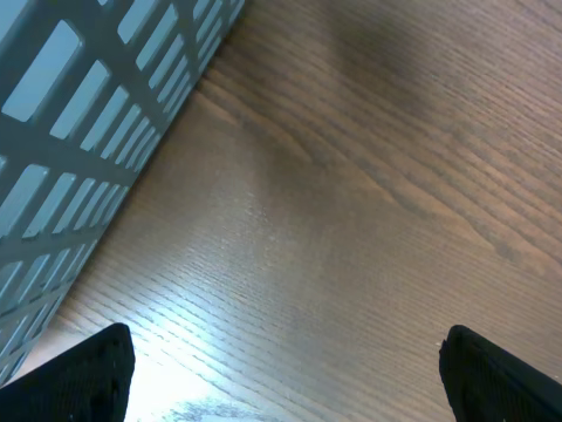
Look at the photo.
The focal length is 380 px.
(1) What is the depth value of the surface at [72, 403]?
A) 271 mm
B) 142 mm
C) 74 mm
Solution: C
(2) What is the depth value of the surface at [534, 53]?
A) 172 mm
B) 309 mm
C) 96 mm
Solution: B
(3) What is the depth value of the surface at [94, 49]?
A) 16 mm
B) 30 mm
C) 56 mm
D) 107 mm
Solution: D
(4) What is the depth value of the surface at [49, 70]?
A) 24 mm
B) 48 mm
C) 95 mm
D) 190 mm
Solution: C
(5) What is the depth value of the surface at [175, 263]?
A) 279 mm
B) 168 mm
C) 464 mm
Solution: A
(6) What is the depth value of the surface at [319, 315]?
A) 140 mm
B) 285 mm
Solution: B
